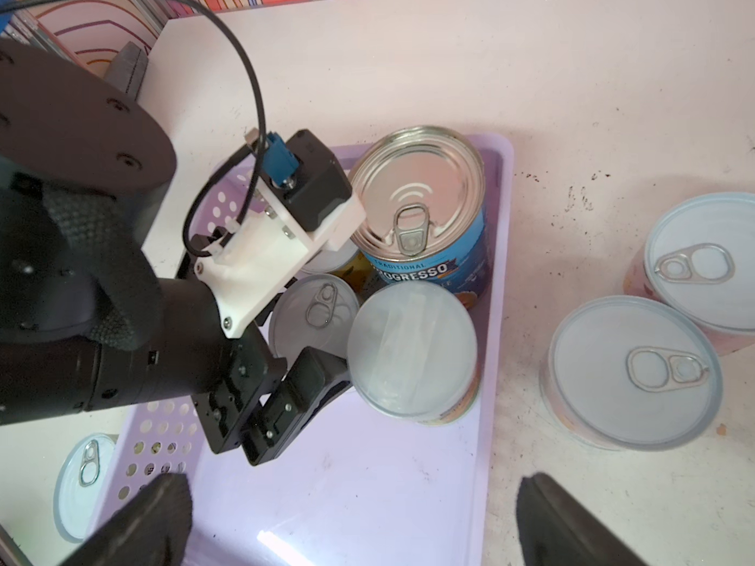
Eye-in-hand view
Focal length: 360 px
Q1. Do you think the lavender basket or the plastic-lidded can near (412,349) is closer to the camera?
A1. the plastic-lidded can

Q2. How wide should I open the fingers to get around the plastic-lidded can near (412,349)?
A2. ~3.0 inches

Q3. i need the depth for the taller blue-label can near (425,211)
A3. ~8.4 inches

